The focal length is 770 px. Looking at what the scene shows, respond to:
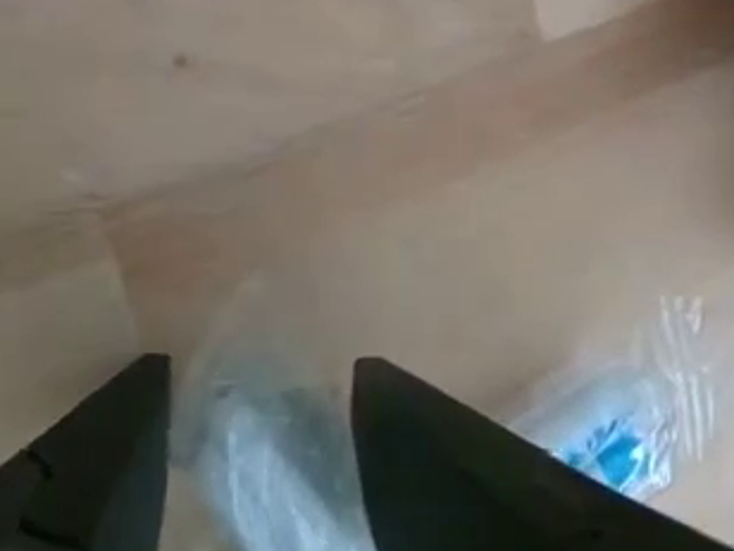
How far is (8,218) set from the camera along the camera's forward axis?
0.300ft

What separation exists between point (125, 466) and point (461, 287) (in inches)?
2.88

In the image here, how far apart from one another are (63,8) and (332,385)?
0.067m

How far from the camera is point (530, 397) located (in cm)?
14.1

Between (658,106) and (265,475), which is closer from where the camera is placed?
(265,475)

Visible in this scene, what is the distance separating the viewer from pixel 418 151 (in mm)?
122

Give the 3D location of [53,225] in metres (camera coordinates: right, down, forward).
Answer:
(-0.041, -0.006, 0.094)

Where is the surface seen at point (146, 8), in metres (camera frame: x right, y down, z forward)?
(-0.029, -0.035, 0.097)

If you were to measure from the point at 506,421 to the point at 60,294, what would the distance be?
0.079m

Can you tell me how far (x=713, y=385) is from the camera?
165 mm

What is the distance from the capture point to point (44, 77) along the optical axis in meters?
0.091

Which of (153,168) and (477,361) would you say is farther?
(477,361)

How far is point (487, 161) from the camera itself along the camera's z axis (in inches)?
5.09

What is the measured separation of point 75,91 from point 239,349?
0.043 m

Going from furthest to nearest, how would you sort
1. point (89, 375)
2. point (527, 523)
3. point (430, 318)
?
point (430, 318)
point (89, 375)
point (527, 523)

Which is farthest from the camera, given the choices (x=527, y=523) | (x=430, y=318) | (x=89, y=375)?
(x=430, y=318)

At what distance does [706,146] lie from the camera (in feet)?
0.507

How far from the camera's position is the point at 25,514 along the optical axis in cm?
5.8

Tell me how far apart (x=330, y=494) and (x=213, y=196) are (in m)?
0.051

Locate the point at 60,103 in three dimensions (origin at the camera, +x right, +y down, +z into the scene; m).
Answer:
(-0.039, -0.022, 0.093)

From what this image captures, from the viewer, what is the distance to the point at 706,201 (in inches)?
6.17

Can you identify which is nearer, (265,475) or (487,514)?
(487,514)
